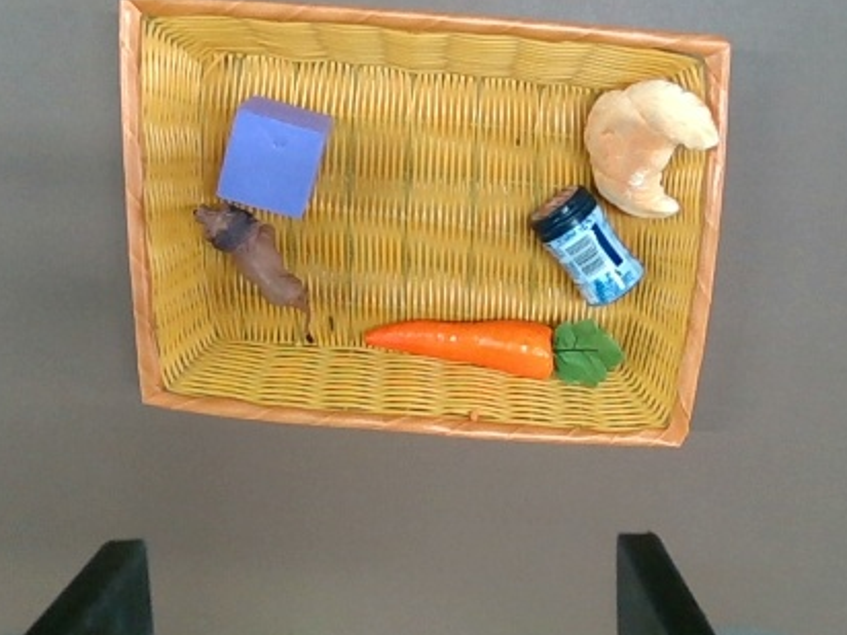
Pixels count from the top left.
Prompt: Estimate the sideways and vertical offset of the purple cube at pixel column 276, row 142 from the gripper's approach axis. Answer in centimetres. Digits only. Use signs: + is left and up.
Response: 9.1, 9.3

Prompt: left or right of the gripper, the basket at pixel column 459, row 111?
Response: right

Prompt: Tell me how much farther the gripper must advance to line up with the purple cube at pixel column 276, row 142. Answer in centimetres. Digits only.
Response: 37.0

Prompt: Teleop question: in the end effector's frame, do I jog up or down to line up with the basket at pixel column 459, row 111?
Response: up

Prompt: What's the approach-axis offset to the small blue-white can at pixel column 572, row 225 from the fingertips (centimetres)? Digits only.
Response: 39.3

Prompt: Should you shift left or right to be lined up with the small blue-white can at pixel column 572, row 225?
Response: right

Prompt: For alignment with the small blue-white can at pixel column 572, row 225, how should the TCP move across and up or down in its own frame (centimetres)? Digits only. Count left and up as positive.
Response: -10.7, 3.7

